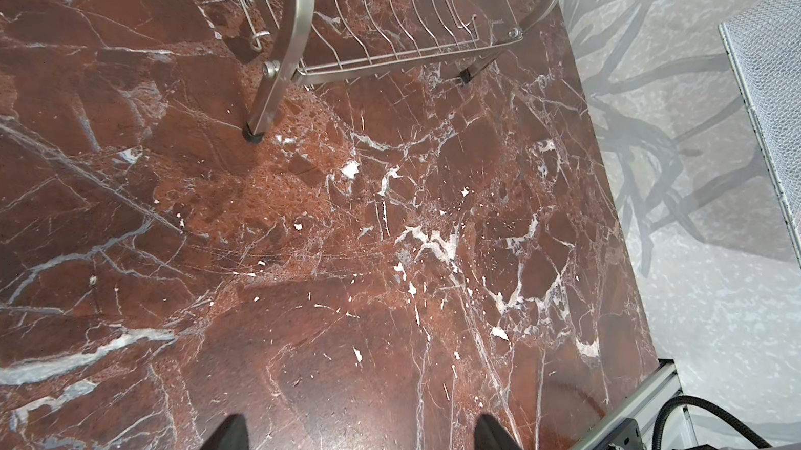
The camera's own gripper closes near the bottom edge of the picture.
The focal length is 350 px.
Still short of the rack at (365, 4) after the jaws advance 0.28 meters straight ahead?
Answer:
yes
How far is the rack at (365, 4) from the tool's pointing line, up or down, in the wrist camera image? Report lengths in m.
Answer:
0.134 meters up
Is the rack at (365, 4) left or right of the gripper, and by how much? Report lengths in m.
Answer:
0.005 meters to the right
